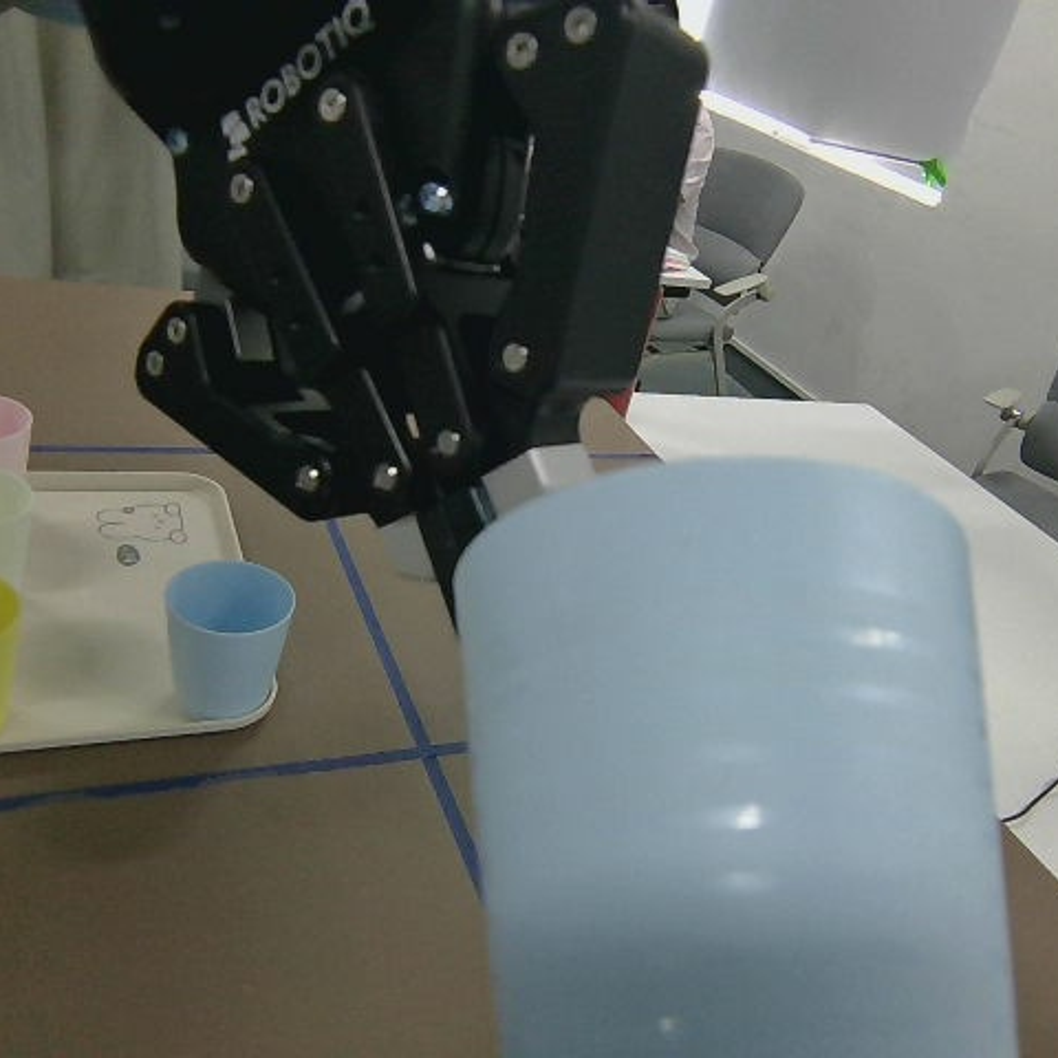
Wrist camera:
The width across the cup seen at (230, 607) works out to 6.6 centimetres.
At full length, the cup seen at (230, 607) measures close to 9.8 centimetres.
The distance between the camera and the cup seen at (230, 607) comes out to 66.0 centimetres.
